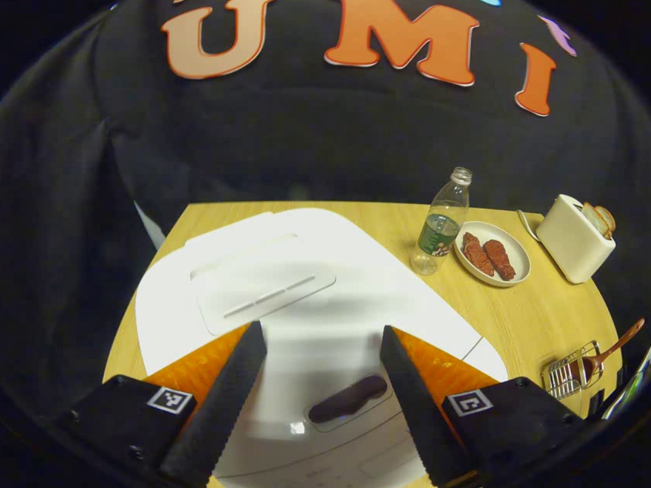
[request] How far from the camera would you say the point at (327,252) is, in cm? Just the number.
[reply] 21
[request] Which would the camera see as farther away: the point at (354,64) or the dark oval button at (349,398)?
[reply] point at (354,64)
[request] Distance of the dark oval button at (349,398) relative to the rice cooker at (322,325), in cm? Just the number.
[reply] 6
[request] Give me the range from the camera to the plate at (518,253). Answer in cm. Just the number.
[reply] 45
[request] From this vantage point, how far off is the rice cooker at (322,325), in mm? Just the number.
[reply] 157
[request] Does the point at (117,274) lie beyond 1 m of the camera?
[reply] Nope.
